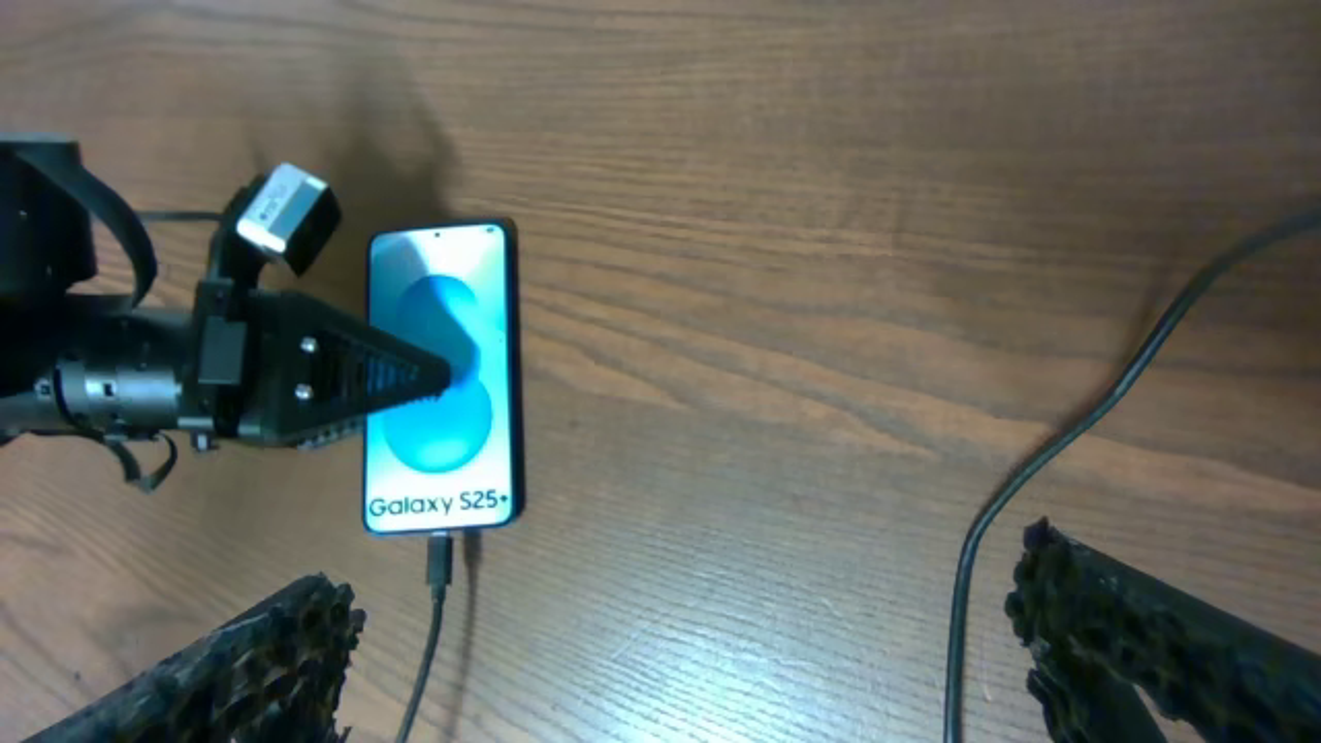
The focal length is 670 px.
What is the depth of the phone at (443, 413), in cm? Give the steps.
True size ≈ 15.9 cm
Endpoints: (443, 225), (443, 529)
Apparent size = 529 - 225 = 304 px
Distance = focal length × true size / apparent size = 670 × 15.9 / 304 = 35.0 cm
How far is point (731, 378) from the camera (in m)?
0.294
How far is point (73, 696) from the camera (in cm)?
42.9
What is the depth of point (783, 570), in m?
0.272
